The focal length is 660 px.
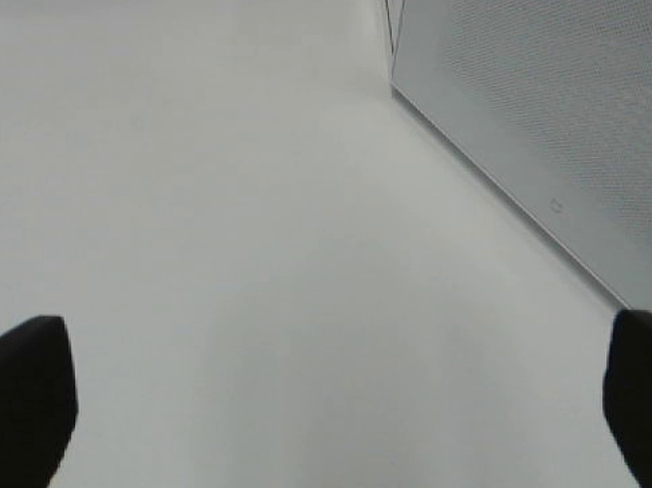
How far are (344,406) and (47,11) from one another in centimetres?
43.6

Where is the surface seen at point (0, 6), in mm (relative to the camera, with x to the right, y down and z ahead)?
(-280, -206, 568)

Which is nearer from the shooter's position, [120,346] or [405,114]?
[120,346]

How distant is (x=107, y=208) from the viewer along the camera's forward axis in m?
0.428

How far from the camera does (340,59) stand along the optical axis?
54.0 centimetres

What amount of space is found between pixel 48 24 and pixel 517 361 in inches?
18.04

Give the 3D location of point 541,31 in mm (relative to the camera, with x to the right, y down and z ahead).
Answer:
(121, -120, 364)

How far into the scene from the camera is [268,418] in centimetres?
34.5

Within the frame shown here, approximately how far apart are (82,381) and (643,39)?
32.6cm

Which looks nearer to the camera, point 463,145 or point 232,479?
point 232,479

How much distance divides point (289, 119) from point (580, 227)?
0.719ft

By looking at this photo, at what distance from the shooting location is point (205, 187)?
1.454ft

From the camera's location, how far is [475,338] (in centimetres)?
38.0

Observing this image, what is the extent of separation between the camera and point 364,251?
415 millimetres

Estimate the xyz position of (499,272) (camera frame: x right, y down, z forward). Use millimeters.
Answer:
(107, 18, 408)

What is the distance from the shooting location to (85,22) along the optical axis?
0.559 meters

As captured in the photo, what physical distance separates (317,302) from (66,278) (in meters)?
0.146

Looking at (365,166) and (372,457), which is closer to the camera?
(372,457)

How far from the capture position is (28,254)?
403 mm

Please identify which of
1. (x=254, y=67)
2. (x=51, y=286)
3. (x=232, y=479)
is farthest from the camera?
(x=254, y=67)

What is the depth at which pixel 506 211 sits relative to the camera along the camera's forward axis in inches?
17.32

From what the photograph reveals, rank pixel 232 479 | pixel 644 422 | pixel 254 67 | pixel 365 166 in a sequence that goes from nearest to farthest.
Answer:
pixel 644 422, pixel 232 479, pixel 365 166, pixel 254 67

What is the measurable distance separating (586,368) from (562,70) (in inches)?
6.50
